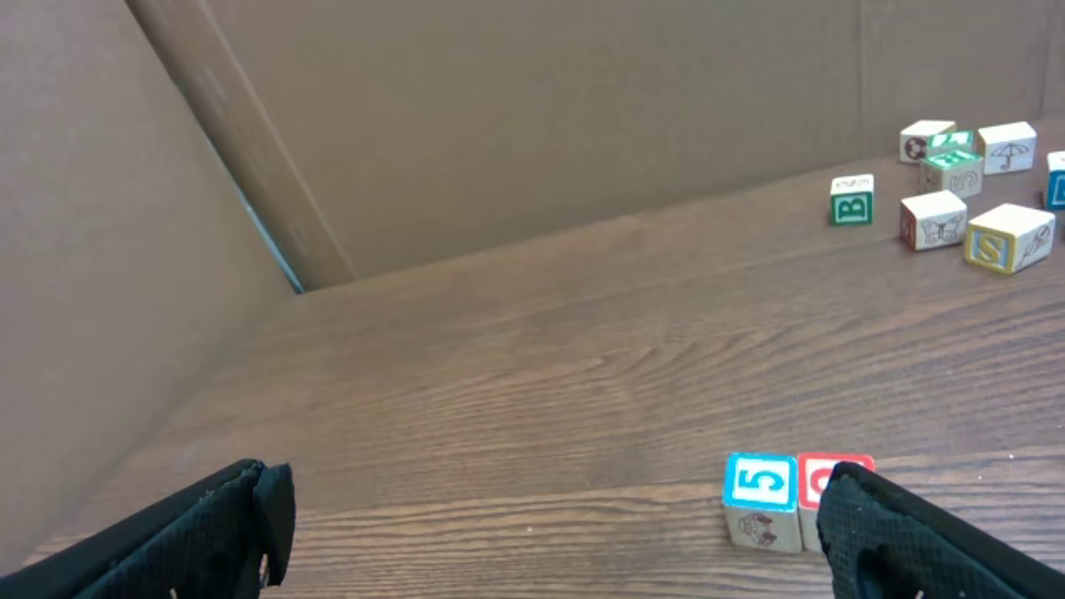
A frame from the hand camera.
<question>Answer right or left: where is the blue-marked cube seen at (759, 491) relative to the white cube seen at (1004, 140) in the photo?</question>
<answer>left</answer>
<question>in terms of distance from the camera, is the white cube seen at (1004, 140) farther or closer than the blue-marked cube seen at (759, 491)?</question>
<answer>farther</answer>
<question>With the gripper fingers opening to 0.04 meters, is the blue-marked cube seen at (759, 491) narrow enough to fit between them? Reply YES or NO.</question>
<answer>YES</answer>
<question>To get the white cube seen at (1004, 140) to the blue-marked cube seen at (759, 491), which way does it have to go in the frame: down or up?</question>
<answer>down</answer>
